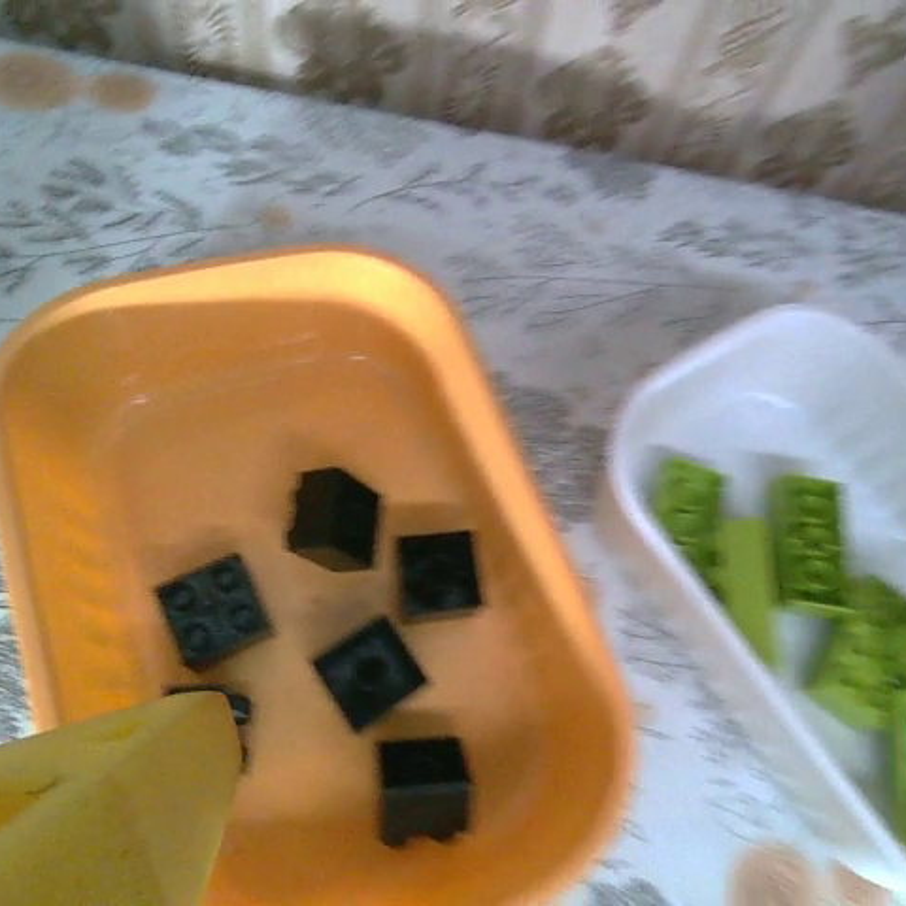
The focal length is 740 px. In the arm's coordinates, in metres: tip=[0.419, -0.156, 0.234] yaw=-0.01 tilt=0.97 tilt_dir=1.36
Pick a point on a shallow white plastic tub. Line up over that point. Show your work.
Shallow white plastic tub: pixel (789, 391)
Going straight down, the gripper lands at: (420, 796)
Error right in the picture ≈ 0.175 m
Error up in the picture ≈ 0.194 m
Picture right, in the arm's axes = (cos(yaw), sin(yaw)) = (cos(-0.01), sin(-0.01)) = (1.000, -0.010)
Picture up, in the arm's axes = (-sin(yaw), cos(yaw)) = (0.010, 1.000)
Move = error right * picture right + error up * picture up = 0.175 * (1.000, -0.010) + 0.194 * (0.010, 1.000) = (0.177, 0.192) m
Goal = tip + move = (0.419, -0.156) + (0.177, 0.192) = (0.596, 0.036) m
Length of the move = sqrt(0.177^2 + 0.192^2) = 0.261 m
Lined up before the move (within 0.02 m)? 0.261 >= 0.02, so no
